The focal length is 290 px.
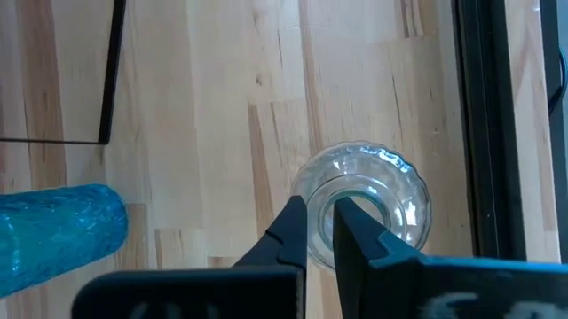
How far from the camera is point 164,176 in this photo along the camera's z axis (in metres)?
0.222

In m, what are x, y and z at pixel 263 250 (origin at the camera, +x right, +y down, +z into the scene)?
(-0.006, 0.021, 0.065)

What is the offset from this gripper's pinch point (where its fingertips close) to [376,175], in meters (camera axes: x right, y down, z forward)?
(0.026, -0.012, 0.012)

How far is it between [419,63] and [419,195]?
0.292 ft

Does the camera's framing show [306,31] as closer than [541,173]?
No

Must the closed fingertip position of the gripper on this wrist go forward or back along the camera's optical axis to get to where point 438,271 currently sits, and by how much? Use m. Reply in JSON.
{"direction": "back", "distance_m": 0.069}

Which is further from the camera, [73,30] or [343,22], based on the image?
[73,30]

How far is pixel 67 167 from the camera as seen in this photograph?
246 millimetres

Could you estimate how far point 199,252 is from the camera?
0.217 m

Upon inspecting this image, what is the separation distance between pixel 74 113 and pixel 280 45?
0.186 metres

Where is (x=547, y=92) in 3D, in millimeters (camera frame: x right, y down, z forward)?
(138, -36, 152)

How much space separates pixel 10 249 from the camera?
162mm

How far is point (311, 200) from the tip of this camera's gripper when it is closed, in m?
0.010

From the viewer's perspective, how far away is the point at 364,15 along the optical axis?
17.9 centimetres

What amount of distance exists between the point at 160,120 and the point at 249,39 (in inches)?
3.62

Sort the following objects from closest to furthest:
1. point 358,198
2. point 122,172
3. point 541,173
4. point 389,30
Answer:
point 358,198 < point 541,173 < point 389,30 < point 122,172

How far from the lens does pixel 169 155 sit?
22.0 cm

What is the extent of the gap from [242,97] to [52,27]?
0.187m

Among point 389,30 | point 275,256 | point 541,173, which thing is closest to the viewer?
point 275,256

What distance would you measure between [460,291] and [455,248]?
0.162 m

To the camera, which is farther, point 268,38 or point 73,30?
point 73,30

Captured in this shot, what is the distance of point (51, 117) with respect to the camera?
0.248 metres

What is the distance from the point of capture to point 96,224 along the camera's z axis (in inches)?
8.23

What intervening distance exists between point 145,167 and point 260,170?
97 mm

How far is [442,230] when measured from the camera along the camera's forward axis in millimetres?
173

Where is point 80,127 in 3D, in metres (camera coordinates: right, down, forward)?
(-0.177, -0.027, 0.240)

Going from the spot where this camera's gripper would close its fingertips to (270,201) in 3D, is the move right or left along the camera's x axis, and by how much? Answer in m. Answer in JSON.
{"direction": "left", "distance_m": 0.024}
